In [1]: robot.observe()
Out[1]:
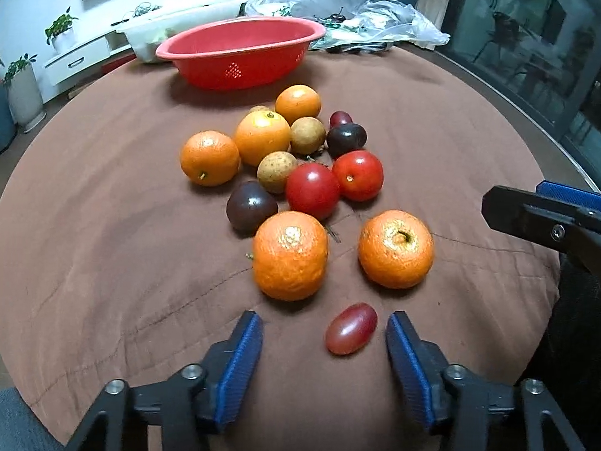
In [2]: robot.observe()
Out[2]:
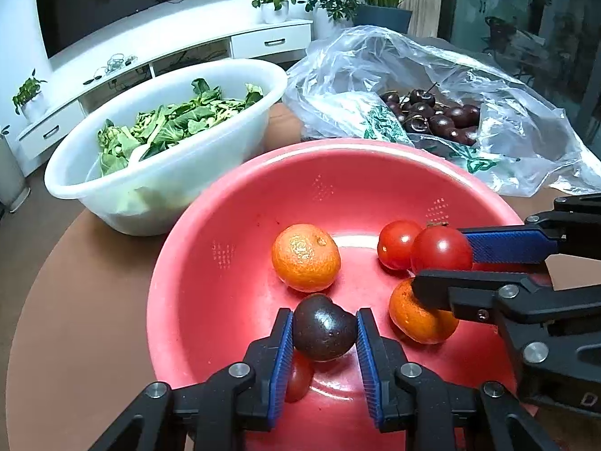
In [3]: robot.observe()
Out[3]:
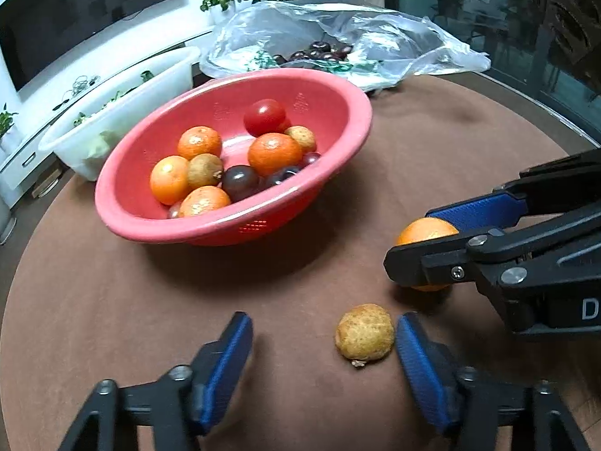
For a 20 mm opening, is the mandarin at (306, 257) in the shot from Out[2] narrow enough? no
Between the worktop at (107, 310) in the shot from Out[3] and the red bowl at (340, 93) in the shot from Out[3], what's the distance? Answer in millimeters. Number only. 223
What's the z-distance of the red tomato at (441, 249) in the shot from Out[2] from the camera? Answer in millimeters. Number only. 119
